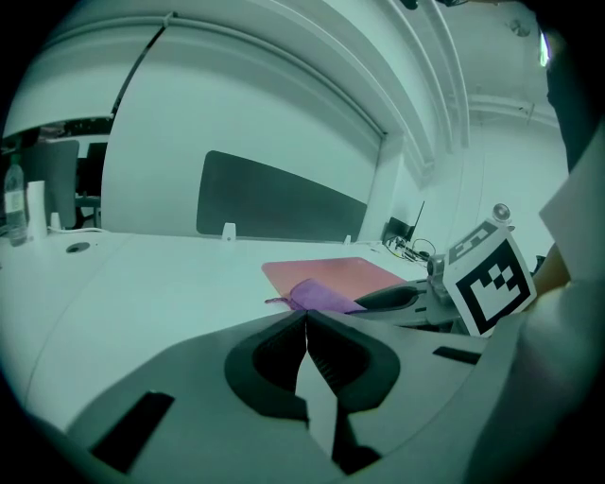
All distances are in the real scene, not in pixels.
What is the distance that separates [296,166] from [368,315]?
0.785m

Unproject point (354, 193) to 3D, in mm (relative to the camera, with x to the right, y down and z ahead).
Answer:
(413, -383, 1084)

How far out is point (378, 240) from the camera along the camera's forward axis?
1134 mm

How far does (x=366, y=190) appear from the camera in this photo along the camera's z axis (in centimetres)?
115.9

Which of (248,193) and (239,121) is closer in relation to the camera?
(248,193)

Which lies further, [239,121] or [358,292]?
[239,121]

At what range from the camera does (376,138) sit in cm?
103.8

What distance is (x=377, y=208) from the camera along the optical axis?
114.7 centimetres

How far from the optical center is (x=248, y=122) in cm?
52.3

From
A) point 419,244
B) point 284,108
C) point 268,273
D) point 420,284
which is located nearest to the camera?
point 420,284

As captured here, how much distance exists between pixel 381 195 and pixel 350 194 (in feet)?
1.047

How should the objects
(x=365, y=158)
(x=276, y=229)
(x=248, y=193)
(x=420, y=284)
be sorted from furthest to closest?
(x=365, y=158), (x=276, y=229), (x=248, y=193), (x=420, y=284)

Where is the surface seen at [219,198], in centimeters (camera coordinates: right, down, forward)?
(-23.2, -11.8, 35.4)

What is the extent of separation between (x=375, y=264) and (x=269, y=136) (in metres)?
0.769

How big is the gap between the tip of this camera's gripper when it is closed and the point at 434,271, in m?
0.132

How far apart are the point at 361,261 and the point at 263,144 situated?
2.284 ft

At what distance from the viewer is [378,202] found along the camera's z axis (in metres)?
1.139

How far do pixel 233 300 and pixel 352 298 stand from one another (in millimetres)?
221

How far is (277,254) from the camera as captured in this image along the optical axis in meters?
0.408

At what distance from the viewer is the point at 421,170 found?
144.1 cm

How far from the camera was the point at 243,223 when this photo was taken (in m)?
0.421

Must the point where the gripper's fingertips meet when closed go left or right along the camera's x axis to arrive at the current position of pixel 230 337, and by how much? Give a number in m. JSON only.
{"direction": "left", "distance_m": 0.047}

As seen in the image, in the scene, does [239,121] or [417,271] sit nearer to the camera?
[239,121]

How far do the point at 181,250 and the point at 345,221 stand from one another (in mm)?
669

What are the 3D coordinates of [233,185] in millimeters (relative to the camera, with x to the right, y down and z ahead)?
(-198, -155, 363)

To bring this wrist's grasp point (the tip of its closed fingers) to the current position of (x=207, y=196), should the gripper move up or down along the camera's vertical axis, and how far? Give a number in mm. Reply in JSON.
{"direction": "up", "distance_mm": 174}

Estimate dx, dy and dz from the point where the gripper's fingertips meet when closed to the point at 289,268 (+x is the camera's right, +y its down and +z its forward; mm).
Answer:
(-41, 14, 225)
